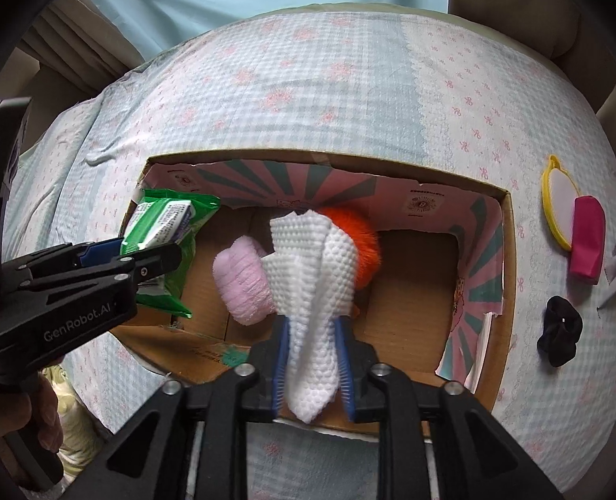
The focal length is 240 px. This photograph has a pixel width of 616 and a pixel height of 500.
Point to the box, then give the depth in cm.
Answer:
[503,268], 11.7 cm

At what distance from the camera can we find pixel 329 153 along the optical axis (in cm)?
15.0

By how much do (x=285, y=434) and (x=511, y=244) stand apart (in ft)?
0.870

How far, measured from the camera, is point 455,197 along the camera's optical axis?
148 mm

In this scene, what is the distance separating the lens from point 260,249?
221 millimetres

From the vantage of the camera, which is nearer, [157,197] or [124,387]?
[157,197]

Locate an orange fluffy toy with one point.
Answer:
[361, 245]

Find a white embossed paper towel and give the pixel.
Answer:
(314, 293)

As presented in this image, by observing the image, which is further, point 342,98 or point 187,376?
point 342,98

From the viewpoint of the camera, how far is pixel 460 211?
163 mm

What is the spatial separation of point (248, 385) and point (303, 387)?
0.057 m

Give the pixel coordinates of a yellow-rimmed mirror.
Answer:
(557, 201)

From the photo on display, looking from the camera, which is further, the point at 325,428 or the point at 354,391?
the point at 325,428

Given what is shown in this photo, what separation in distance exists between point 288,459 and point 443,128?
16.90 inches

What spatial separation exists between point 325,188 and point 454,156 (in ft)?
0.573

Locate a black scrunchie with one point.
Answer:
(559, 332)

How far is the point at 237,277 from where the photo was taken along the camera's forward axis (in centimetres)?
20.4

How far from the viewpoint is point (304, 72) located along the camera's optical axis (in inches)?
11.90

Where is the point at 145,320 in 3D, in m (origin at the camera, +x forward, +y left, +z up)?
(0.203, 0.169, -0.070)

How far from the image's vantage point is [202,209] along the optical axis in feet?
0.533

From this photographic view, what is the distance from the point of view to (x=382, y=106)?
26.3cm

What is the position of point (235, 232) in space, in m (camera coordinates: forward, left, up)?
(0.257, 0.079, 0.019)

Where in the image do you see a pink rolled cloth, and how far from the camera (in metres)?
[242, 285], 0.202 metres
